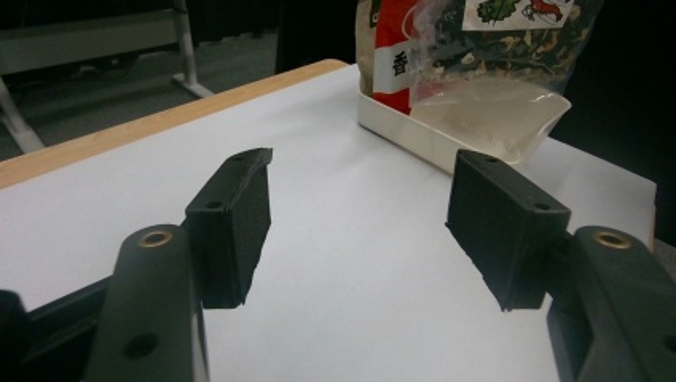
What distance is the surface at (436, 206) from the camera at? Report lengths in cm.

Close to 37.7 cm.

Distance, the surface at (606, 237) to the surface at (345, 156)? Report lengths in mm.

It comes to 360 mm.

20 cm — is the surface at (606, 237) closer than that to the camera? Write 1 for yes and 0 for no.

1

